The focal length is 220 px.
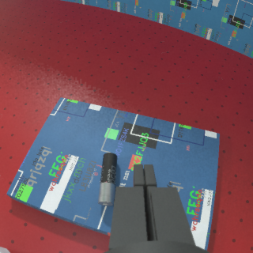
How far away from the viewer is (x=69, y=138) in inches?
9.58

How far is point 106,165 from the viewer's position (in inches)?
8.20

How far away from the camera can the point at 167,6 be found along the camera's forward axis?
0.579 metres

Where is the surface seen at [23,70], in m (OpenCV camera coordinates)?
(-0.170, -0.092, 0.336)

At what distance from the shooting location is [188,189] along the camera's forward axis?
0.682ft

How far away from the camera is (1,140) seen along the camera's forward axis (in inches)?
10.07

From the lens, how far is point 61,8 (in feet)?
1.581

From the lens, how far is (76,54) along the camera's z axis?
357 mm

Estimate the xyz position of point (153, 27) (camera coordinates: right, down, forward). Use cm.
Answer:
(5.4, -19.8, 41.6)

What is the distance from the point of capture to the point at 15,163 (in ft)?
0.777

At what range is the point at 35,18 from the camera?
45.4cm

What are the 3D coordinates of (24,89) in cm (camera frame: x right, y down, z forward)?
(-15.2, -5.5, 30.9)
